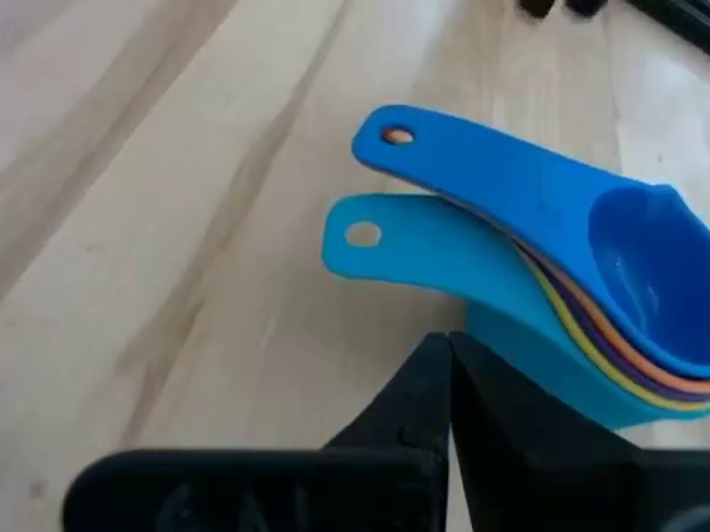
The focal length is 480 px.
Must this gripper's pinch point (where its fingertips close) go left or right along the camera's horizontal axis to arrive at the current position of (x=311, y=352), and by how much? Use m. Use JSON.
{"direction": "left", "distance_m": 0.034}

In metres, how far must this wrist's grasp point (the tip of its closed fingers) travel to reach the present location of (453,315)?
0.081

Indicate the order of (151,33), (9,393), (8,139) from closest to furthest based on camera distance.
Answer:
1. (9,393)
2. (8,139)
3. (151,33)

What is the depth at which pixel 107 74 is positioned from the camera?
0.617ft

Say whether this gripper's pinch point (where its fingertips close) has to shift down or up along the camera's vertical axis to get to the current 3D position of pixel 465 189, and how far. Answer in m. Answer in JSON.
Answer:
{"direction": "up", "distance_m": 0.041}

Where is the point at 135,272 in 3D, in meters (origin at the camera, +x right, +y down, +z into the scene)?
(-0.067, 0.002, 0.154)

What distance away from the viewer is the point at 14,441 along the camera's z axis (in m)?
0.124

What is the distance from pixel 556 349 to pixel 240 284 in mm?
102

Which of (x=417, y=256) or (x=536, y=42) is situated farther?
(x=536, y=42)

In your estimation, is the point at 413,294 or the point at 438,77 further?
the point at 438,77

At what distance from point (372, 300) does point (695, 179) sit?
0.277 m

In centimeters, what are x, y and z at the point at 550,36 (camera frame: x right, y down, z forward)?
(14.4, -16.9, 33.8)

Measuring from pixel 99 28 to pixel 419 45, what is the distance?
15.9cm

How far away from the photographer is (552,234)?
0.128 meters

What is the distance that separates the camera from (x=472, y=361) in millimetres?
86

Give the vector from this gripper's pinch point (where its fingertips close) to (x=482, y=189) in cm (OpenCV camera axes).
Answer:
(1.6, -4.1, 2.6)

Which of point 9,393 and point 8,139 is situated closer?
point 9,393

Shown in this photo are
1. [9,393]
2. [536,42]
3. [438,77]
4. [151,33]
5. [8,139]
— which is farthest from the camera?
[536,42]

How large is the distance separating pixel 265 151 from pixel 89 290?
0.083m

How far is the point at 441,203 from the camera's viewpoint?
0.141 metres

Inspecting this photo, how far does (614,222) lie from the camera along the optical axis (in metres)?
0.150

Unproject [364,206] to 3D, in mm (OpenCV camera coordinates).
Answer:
(3, -18, 141)

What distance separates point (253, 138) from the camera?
19.6 centimetres

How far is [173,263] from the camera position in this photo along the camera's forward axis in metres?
0.159

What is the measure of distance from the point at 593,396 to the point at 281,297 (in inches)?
4.05

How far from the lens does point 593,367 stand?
12.4 cm

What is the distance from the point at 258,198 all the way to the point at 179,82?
0.061 metres
